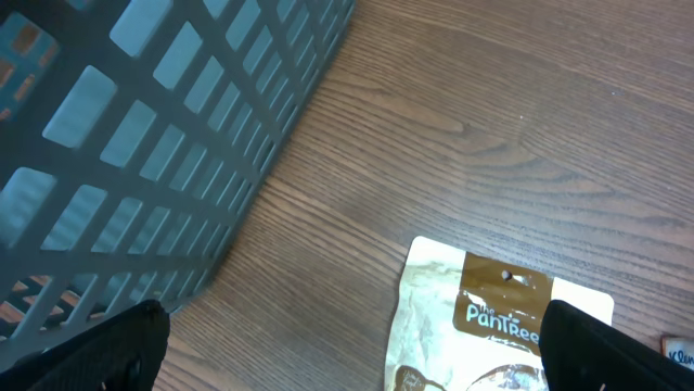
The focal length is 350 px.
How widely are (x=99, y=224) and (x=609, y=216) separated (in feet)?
1.133

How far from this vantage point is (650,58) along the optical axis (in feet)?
1.013

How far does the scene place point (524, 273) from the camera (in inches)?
10.91

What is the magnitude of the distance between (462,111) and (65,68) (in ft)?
0.937

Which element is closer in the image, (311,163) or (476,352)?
(476,352)

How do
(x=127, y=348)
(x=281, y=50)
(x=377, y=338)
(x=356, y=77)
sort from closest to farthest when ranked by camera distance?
1. (x=127, y=348)
2. (x=281, y=50)
3. (x=377, y=338)
4. (x=356, y=77)

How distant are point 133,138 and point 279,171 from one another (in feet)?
0.599

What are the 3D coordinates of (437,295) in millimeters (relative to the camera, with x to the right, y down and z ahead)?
(67, 75, 267)

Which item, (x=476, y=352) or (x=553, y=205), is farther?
(x=553, y=205)

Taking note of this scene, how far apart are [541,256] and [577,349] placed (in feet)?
0.768

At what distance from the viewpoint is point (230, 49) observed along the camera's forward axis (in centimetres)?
16.7

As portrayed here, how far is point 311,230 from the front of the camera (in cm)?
30.8

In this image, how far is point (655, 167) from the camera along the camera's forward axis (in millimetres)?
288

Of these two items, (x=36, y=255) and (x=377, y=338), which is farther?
(x=377, y=338)

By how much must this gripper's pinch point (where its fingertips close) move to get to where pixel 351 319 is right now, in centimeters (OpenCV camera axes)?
(0.3, 6.7, 19.3)

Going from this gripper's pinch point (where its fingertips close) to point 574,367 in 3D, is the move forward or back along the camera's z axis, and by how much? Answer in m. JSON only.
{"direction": "back", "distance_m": 0.020}

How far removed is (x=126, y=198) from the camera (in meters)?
0.153

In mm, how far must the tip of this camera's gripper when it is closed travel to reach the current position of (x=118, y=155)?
113

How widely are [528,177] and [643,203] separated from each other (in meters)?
0.091

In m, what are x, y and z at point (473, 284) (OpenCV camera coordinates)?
(0.096, 0.068, 0.272)

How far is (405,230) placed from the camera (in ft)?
0.981

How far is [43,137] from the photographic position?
0.109 m

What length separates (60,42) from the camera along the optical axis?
100 mm

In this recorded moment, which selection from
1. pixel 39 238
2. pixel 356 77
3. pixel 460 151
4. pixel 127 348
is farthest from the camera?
pixel 356 77

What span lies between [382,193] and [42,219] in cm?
23.1

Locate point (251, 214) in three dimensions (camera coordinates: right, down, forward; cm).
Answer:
(-8.8, 1.6, 31.6)

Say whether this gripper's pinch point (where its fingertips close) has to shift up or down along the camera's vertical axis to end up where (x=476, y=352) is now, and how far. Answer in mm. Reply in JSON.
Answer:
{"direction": "down", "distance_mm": 78}
